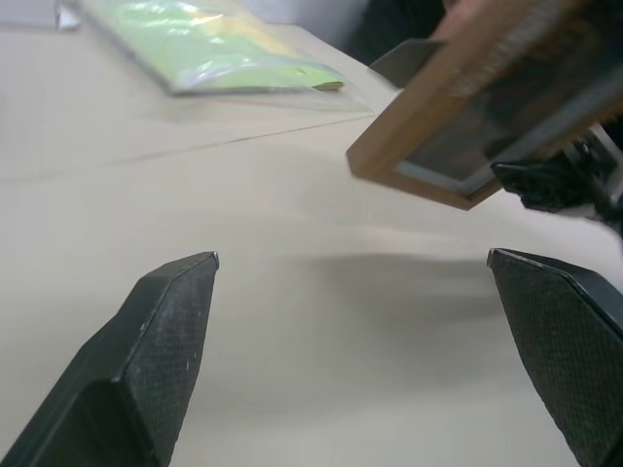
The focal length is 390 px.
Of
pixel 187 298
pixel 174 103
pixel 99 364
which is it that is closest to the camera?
pixel 99 364

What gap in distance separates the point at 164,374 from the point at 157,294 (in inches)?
0.55

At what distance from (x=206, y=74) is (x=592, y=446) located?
0.412 m

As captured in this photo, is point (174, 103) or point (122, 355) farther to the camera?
point (174, 103)

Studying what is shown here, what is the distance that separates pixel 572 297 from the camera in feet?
0.229

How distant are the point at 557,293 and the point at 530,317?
11 mm

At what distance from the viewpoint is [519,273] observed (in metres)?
0.087

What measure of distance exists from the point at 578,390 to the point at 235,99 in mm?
403

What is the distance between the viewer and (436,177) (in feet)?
0.750

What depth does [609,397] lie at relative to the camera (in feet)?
0.198

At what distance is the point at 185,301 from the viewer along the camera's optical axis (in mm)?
78

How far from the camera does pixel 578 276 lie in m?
0.073

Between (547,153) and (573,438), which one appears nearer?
(573,438)

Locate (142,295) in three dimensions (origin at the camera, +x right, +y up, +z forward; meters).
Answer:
(-0.031, -0.011, 0.070)

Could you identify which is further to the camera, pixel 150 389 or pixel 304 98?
pixel 304 98

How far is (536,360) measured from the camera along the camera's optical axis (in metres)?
0.079

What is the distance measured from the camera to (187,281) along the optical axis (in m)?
0.080

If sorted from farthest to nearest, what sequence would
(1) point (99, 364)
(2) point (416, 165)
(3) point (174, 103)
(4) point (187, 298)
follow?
1. (3) point (174, 103)
2. (2) point (416, 165)
3. (4) point (187, 298)
4. (1) point (99, 364)

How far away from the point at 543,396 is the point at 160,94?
39.0 centimetres

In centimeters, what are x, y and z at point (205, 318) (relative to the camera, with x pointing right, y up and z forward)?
(-2.6, -2.0, 9.3)

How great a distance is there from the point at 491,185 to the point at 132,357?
24.3cm

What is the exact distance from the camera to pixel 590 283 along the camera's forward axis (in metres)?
0.071

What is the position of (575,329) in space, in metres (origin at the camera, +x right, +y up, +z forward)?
(0.048, -0.017, 0.068)
